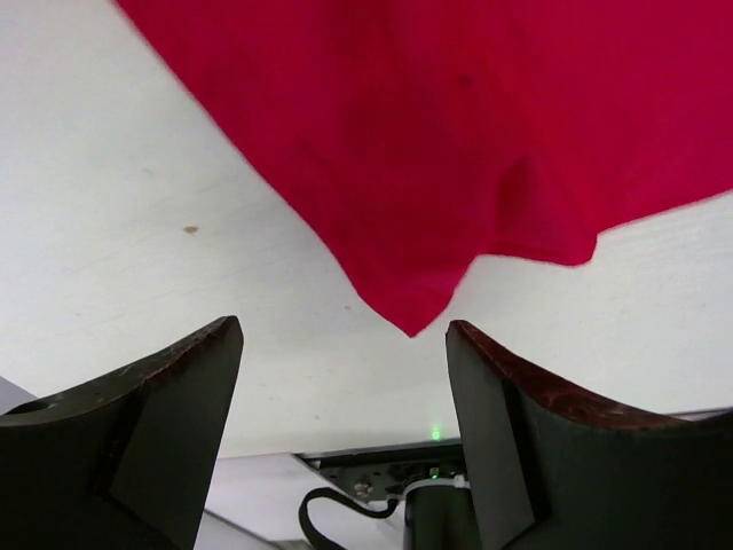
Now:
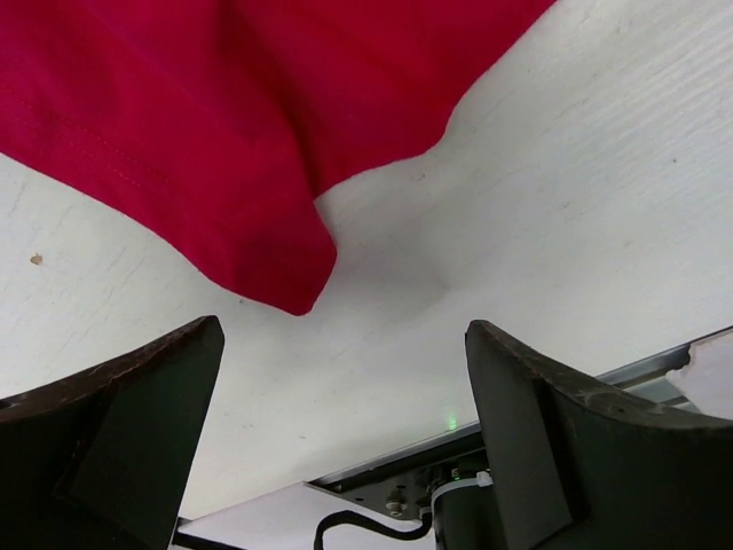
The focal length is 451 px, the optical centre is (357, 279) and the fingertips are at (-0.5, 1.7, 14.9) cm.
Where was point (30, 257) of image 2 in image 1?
[185, 226]
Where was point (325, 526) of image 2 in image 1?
[309, 497]
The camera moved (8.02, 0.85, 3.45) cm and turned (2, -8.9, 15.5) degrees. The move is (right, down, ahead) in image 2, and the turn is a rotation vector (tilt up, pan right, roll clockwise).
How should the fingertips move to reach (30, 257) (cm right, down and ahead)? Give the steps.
Same point in image 1: (185, 226)
Lens distortion: small
With the camera's turn undone = (185, 226) rotated by (-2, 8.9, -15.5) degrees = (255, 280)
Parallax in x = 255 - 30 = 225 px
Pixels from centre = 255 - 357 = -102 px
Depth = (focal length * move right - pixels from centre * move ahead) / parallax = (451 * 8.02 - (-102) * 3.45) / 225 = (3617.02 - (-351.9)) / 225 = 3968.92 / 225 = 17.6 cm
Right of the camera: about -13.0 cm
Down from the camera: about -0.9 cm
Offset = (right, down, depth) - fingertips = (-13.0, -0.9, 17.6) - (-0.5, 1.7, 14.9) = (-12.5, -2.6, 2.7) cm
Between the fingers? no
